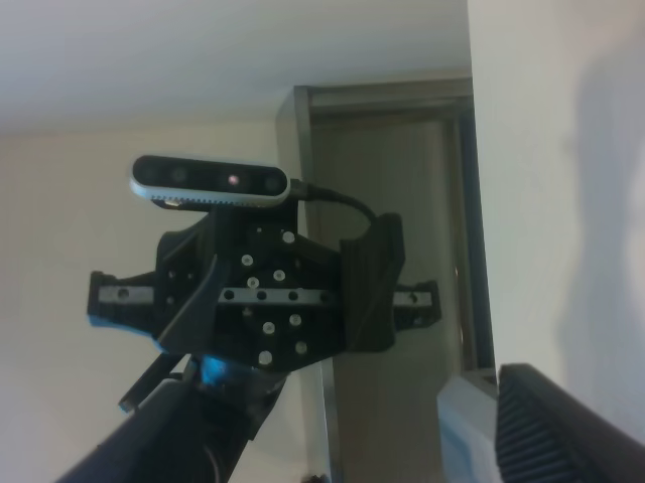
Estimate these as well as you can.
> I want the one farther from the camera, point (56, 173) or point (593, 75).
point (56, 173)
> For the log: distance between point (121, 230) and point (117, 143), in mm? Digits only.
148
> Which has the larger distance to the camera, point (347, 39) or point (338, 151)?
point (338, 151)
> Which sits in front relative to the camera, point (560, 451) or point (117, 143)?
point (560, 451)
> From the camera, how far is point (121, 230), in mm? Digits only.
1014
> Quick check: how far is point (593, 75) from point (347, 39), in mm? Digits only.
431
> What is the Euclidean distance between point (560, 451) and point (56, 173), in mm? Digits only.
1029
